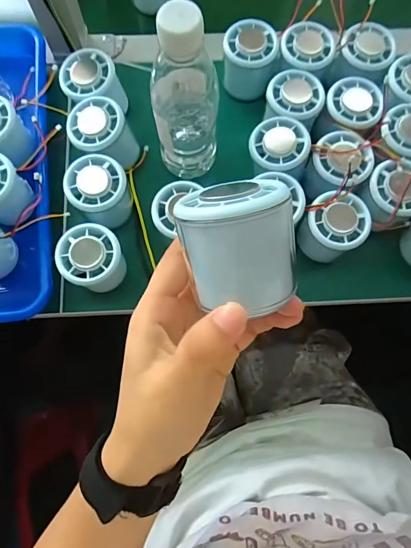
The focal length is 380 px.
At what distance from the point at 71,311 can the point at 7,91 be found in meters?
0.262

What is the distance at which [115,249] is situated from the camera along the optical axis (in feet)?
1.115

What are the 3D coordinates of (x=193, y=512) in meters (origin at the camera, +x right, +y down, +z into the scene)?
(-0.012, 0.251, 0.396)

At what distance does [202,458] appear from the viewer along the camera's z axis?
0.471m

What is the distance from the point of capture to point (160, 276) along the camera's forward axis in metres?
0.217

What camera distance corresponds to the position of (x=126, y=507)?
22.0cm

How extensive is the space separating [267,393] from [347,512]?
0.700 ft

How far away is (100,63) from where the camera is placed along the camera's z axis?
0.380 m

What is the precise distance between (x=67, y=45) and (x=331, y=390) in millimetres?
540

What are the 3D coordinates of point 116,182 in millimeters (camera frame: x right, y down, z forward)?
(-84, -86, 355)

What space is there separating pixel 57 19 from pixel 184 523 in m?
0.537

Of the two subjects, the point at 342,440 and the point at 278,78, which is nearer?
the point at 278,78

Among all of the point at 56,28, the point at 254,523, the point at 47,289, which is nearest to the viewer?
the point at 254,523

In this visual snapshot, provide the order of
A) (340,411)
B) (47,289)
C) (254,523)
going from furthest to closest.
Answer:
(340,411), (47,289), (254,523)

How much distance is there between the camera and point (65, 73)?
38.0cm

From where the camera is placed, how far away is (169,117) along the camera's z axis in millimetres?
365

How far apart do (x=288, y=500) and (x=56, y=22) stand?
0.530m

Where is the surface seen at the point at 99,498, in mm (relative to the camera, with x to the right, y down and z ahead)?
(-60, 128, 216)

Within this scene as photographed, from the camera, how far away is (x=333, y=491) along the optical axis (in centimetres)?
38.9

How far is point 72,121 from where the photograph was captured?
1.198 feet

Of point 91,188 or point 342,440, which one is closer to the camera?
point 91,188

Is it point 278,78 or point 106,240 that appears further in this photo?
point 278,78

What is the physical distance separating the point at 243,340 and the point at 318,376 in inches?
13.19
